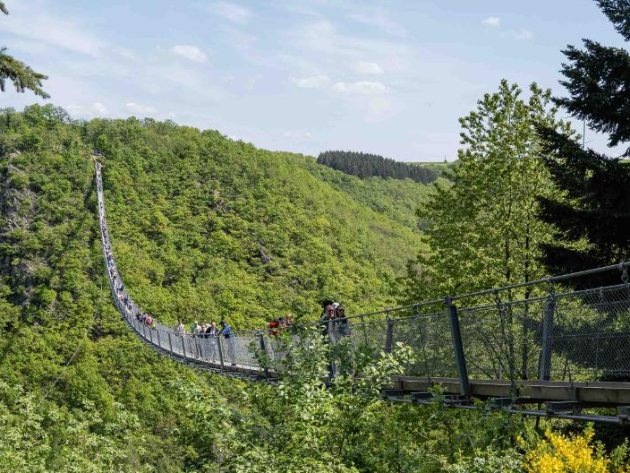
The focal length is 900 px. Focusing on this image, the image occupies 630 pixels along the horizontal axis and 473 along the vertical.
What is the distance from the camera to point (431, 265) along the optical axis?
21908mm

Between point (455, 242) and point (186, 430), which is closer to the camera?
point (186, 430)

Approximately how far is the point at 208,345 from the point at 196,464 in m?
10.4

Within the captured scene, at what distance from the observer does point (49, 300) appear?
7473 cm

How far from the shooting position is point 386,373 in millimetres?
8301

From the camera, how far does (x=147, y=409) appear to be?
2425 inches

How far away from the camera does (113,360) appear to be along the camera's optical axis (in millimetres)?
67509

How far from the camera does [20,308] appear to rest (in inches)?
2916

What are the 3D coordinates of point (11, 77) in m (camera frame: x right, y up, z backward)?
(-2.59, 1.35, -7.68)

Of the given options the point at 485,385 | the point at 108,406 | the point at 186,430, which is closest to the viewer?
the point at 485,385

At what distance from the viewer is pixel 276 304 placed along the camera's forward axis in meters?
77.2

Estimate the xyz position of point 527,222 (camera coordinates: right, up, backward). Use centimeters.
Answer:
(471, 31, -1993)

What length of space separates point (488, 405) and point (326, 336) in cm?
160

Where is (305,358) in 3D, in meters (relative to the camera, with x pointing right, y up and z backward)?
(-0.09, -1.14, -8.41)

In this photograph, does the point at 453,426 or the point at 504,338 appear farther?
the point at 453,426

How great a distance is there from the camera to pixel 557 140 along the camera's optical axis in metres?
13.7

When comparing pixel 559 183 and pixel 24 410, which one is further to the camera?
pixel 24 410

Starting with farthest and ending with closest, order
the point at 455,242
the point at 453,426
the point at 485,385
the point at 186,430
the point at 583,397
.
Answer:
1. the point at 455,242
2. the point at 453,426
3. the point at 186,430
4. the point at 485,385
5. the point at 583,397

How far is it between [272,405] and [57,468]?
64.9 ft

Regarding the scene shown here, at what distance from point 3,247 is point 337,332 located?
7476 cm

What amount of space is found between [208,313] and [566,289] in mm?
64414

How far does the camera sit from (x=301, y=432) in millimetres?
8336

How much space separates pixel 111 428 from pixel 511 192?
13.8 metres
